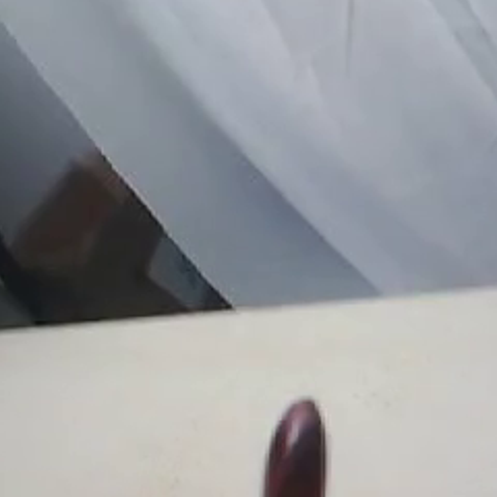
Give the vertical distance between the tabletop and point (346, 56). ~94mm.
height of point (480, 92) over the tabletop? ~49mm.
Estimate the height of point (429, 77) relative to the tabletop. ~67mm.
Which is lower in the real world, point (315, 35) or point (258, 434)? Point (258, 434).
